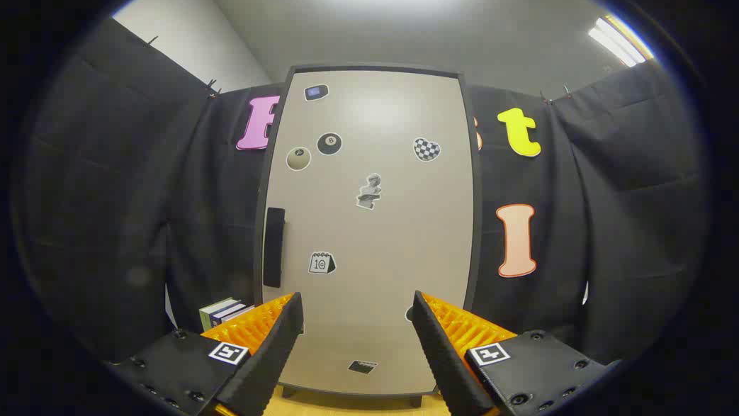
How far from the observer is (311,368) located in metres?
0.350

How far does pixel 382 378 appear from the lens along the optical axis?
346mm

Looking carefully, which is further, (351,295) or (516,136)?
(516,136)

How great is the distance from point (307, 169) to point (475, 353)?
0.374m

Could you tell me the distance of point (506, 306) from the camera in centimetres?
74.0

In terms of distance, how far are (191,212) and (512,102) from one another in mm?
1564

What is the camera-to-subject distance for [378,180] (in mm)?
373

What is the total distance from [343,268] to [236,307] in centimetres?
46.2

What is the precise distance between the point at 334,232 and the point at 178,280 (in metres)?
1.038

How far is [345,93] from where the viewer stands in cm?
40.0

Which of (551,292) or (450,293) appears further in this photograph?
(551,292)

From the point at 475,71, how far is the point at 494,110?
1.754 metres

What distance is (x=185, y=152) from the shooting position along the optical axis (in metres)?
0.929

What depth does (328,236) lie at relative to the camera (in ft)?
1.198

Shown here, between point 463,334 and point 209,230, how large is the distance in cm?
104.0

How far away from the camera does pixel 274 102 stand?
0.934 m

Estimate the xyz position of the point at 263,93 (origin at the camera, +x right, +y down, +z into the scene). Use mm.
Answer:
(-541, -674, 962)

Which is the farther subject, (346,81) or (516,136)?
(516,136)

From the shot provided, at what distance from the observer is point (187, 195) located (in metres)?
0.868

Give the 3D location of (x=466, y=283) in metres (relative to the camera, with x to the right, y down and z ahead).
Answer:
(0.161, 0.143, 0.344)

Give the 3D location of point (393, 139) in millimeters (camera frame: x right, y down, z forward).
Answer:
(42, -134, 380)
